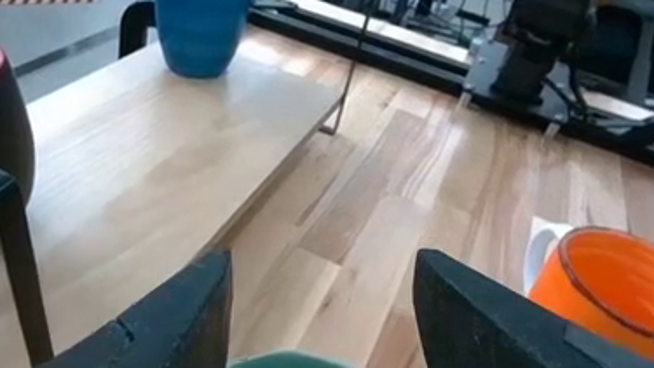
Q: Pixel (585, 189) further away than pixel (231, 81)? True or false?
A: True
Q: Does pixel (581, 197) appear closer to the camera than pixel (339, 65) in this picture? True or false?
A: True
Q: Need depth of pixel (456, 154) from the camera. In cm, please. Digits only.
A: 60.7
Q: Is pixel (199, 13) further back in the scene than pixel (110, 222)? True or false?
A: True
